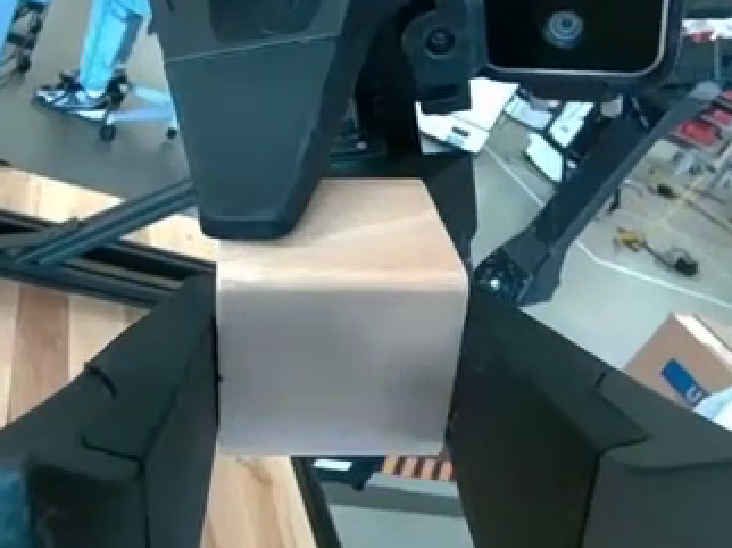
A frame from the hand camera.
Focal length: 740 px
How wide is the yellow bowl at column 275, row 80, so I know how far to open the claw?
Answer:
This image doesn't seem to have a yellow bowl in it.
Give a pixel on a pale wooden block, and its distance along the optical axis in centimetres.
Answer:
column 339, row 328, 9.3 cm
